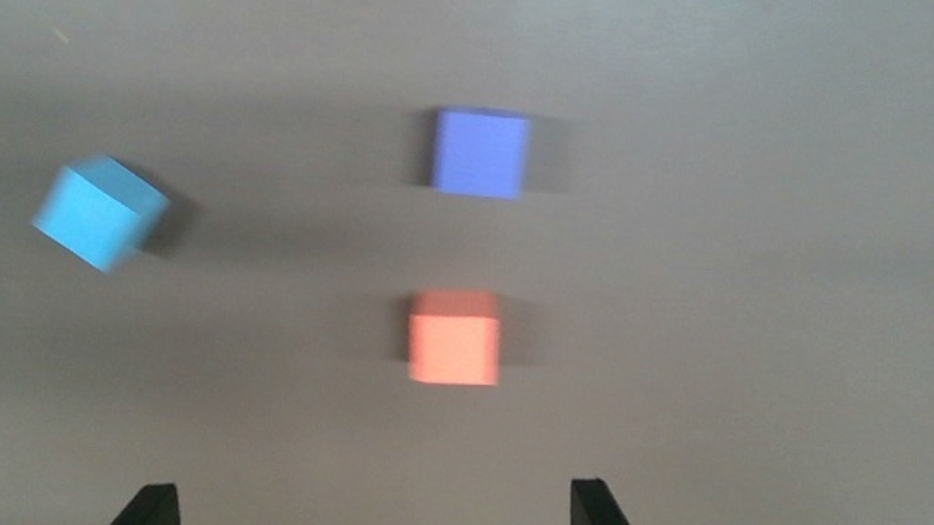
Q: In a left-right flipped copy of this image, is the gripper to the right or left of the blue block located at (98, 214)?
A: Left
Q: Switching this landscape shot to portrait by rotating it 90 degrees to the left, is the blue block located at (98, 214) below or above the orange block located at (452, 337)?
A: Below
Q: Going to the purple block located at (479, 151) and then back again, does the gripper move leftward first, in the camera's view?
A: No
